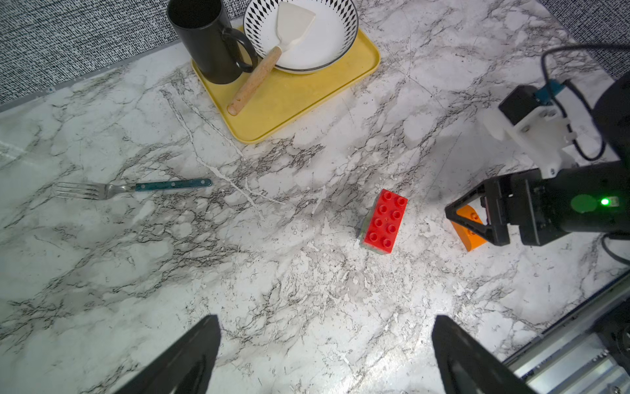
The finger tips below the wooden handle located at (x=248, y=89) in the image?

Yep.

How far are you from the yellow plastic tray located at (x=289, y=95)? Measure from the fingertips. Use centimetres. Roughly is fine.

Roughly 37 centimetres.

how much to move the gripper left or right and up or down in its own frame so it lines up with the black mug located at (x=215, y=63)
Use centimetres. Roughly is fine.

The alignment correction needed for the black mug located at (x=215, y=63) in the tool frame is 17 centimetres to the left and 11 centimetres up.

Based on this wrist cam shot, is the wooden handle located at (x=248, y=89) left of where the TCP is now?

yep

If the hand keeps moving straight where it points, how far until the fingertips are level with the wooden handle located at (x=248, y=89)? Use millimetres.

243 millimetres.

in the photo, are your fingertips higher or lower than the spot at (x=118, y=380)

The fingertips are higher in the photo.

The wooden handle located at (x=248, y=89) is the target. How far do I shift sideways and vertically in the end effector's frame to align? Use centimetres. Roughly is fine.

Move 9 centimetres to the left and 8 centimetres up.

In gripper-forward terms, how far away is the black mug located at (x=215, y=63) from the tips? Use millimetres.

Around 350 millimetres forward.

